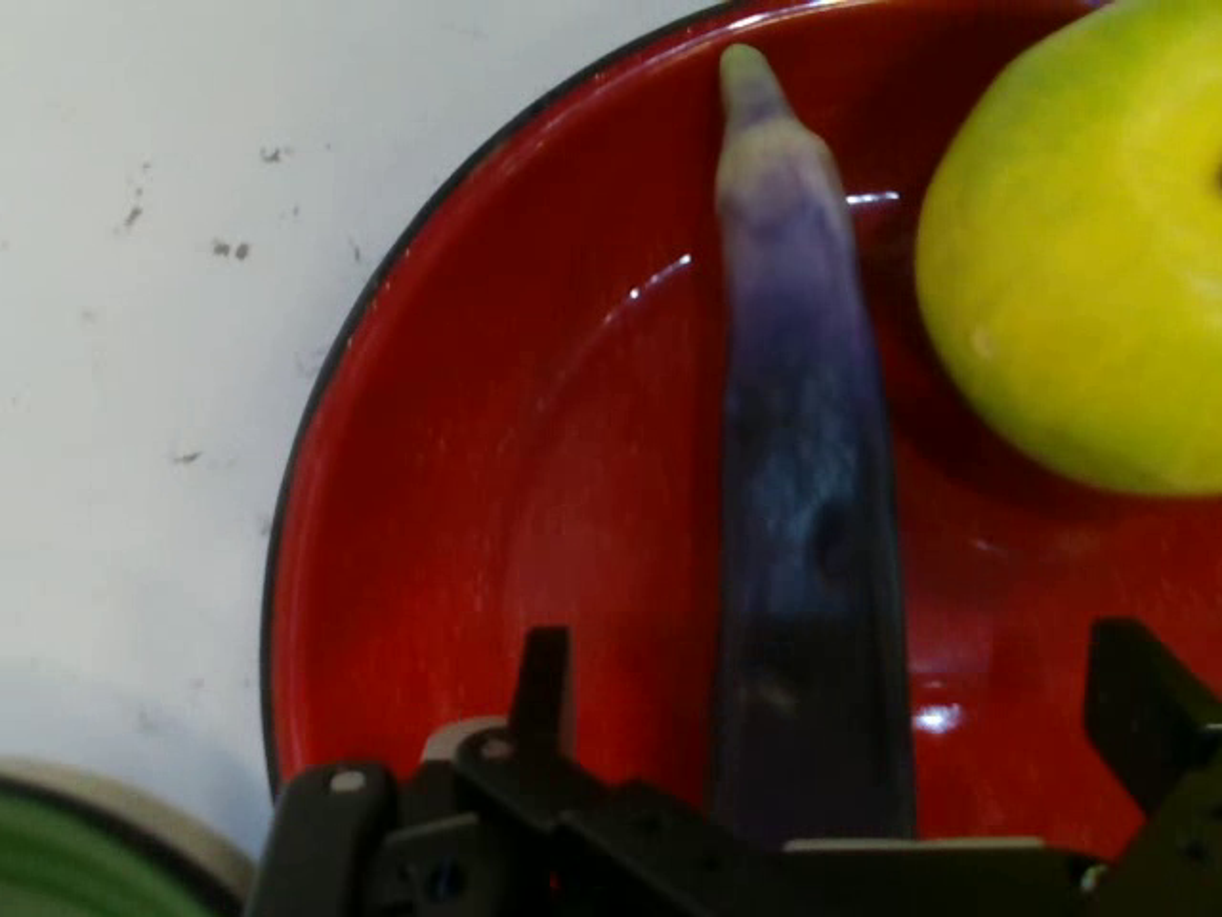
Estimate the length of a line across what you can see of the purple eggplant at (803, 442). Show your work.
Real size ≈ 3.0 cm
Edges: (723, 446), (889, 439)
Size in pixels = √((889 − 723)² + (446 − 439)²) = 166 px
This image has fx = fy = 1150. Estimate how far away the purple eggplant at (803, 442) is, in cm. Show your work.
Distance = focal length × real size ÷ size in pixels = 1150 × 3.0 ÷ 166 = 20.8 cm
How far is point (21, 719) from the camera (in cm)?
24.9
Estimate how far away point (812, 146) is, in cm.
22.2
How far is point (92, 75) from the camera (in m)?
0.28
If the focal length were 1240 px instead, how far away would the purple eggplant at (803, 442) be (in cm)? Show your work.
Distance = focal length × real size ÷ size in pixels = 1240 × 3.0 ÷ 166 = 22.4 cm
